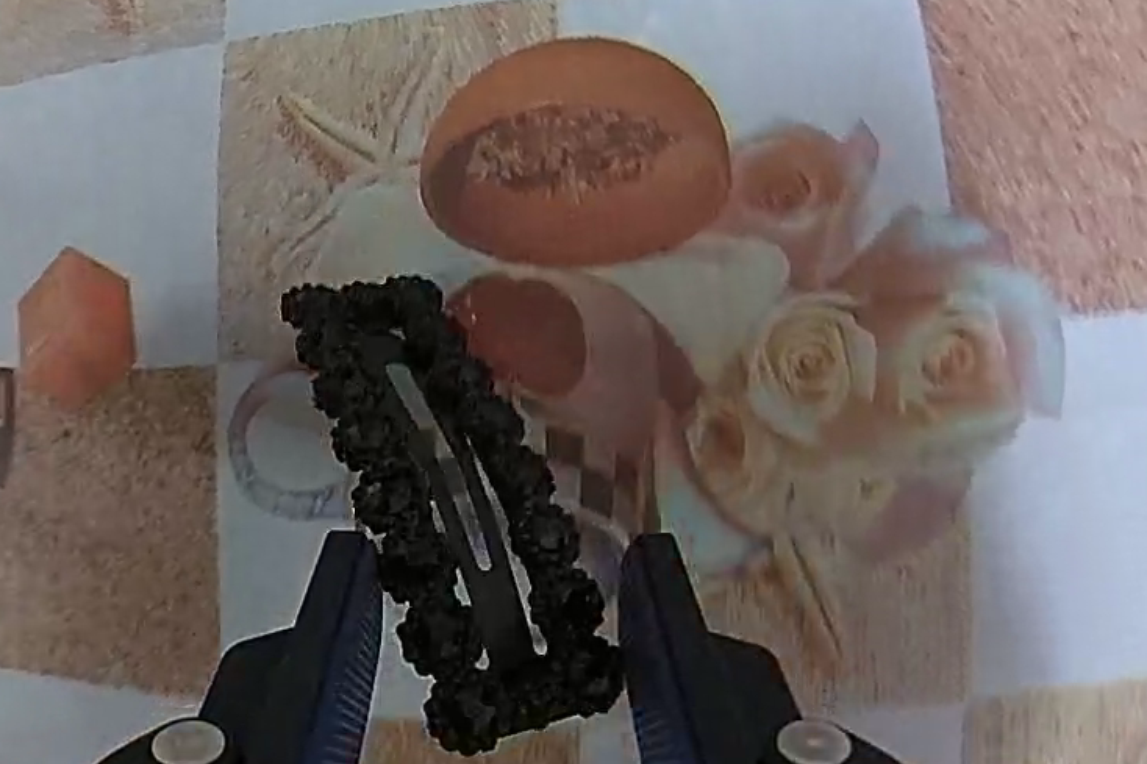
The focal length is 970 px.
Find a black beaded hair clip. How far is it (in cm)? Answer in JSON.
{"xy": [455, 502], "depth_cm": 12.5}
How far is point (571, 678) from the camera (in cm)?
12.5
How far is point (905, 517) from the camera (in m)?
0.149
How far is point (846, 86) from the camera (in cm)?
15.9
